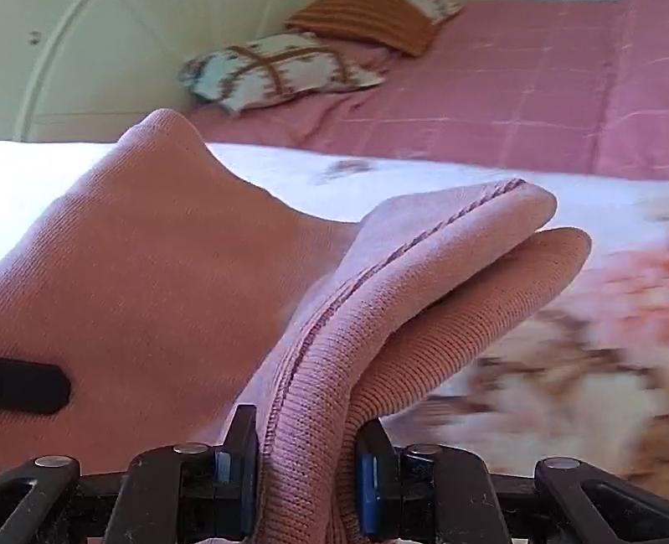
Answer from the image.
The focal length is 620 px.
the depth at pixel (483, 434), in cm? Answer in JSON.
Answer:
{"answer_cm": 26.3}
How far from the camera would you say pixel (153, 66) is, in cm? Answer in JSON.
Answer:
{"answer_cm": 130.5}
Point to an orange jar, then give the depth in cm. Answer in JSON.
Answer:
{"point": null, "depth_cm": null}
